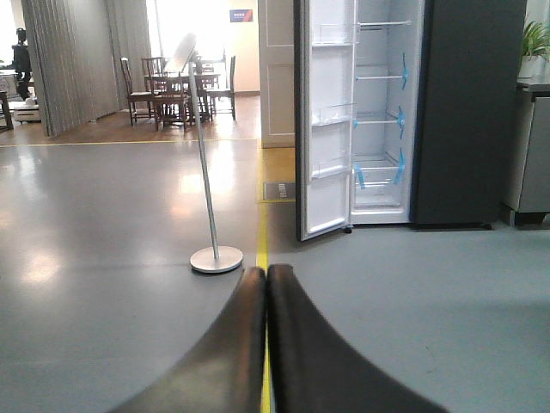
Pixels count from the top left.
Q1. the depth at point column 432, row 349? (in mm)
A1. Estimated at 1467 millimeters.

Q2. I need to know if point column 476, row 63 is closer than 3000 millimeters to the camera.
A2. yep

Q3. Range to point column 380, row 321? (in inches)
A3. Its depth is about 64.3 inches.

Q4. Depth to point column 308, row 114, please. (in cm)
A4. It's 205.5 centimeters away.

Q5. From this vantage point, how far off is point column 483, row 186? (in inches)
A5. Point column 483, row 186 sits about 93.4 inches away.

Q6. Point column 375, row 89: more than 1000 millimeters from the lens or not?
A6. yep

